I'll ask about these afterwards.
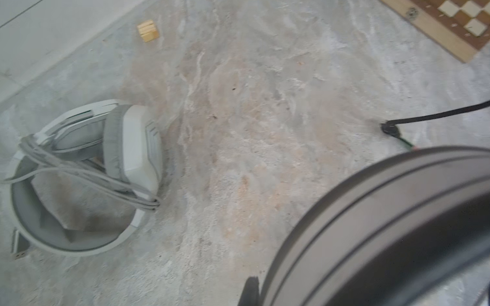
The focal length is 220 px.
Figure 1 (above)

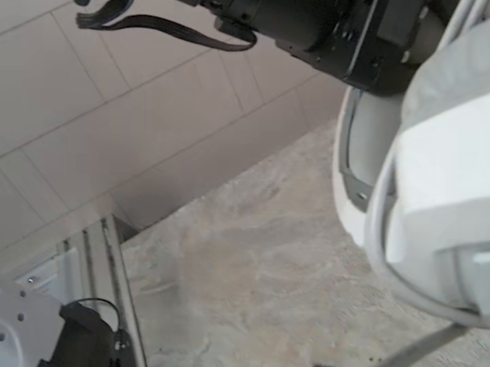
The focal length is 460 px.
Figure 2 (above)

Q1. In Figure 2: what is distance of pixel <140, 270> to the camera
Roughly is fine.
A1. 66 centimetres

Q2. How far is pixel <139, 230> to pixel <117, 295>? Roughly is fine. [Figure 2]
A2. 17 centimetres

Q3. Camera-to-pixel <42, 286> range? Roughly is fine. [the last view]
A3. 70 centimetres

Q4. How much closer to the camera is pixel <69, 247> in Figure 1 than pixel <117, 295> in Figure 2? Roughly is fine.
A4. 35 centimetres

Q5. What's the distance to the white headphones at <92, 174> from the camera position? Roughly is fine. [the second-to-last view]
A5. 27 centimetres

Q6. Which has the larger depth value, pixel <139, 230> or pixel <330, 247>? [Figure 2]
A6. pixel <139, 230>

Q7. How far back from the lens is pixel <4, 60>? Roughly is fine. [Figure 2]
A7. 60 centimetres

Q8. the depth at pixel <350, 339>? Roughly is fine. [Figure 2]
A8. 48 centimetres

